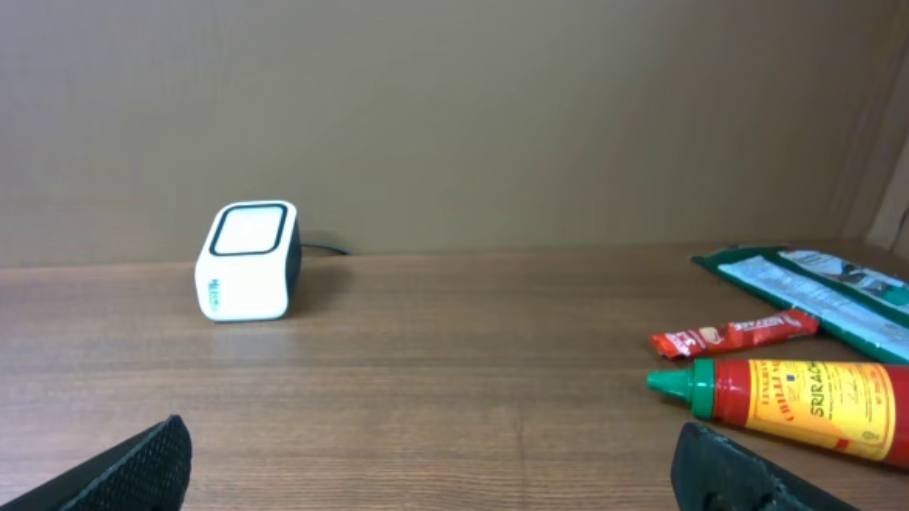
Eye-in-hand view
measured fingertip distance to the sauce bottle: 33 cm
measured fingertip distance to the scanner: 44 cm
